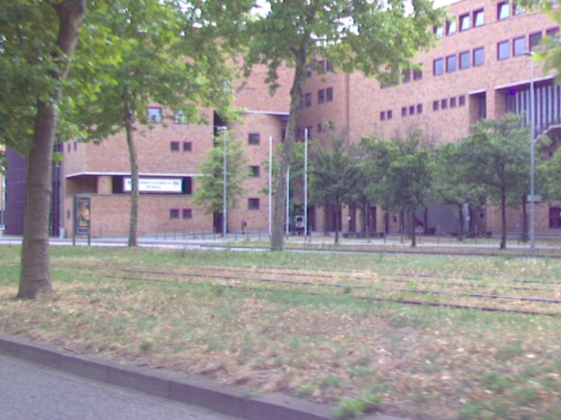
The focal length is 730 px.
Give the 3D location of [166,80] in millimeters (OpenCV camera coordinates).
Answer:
(-4732, -5411, 32448)

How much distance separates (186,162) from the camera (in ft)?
250

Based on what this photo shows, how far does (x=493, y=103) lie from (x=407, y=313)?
2059 inches

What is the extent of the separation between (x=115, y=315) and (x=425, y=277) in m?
9.25

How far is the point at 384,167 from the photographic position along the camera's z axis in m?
36.2

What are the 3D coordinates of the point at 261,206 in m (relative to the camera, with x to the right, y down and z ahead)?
(-1.73, -0.35, 77.48)

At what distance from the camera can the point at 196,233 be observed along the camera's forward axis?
76.1 metres

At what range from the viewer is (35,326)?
9711mm

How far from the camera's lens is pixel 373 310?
10822mm

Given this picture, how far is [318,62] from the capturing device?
104 feet

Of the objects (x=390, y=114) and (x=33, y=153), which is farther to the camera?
(x=390, y=114)

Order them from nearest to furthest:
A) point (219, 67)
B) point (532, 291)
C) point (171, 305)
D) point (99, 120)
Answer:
point (171, 305)
point (532, 291)
point (99, 120)
point (219, 67)

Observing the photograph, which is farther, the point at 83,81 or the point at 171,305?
the point at 83,81

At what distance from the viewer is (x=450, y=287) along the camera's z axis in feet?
47.0

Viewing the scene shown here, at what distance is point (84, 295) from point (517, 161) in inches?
862

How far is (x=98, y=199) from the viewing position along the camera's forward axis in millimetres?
75025

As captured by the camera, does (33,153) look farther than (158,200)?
No

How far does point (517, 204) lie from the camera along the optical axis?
4023 cm

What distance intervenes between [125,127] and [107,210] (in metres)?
41.0

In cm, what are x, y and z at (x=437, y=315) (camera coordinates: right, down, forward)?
(211, 140, 956)

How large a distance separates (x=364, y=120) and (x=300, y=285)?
60.8m

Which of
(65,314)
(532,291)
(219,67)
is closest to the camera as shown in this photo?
(65,314)

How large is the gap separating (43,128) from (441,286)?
810cm
